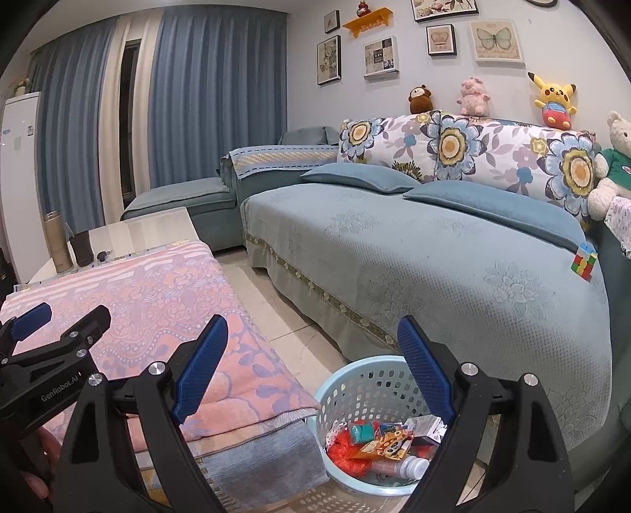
### Nearer to camera: the spot at column 257, row 113, or the spot at column 498, row 169?
the spot at column 498, row 169

### I need the actual distance from the spot at column 498, row 169 to the spot at column 234, row 333, not the on-screen one.
3.1ft

### Guess how far the spot at column 234, row 333 is from the lens.
0.9ft

### For this image, determine the depth of the spot at column 319, row 71.
5.7ft

### Depth estimate for the spot at column 225, row 397, please.
0.6ft

### Is the spot at column 141, row 88 nearer to the point the photo was taken from than the spot at column 251, row 181?
no

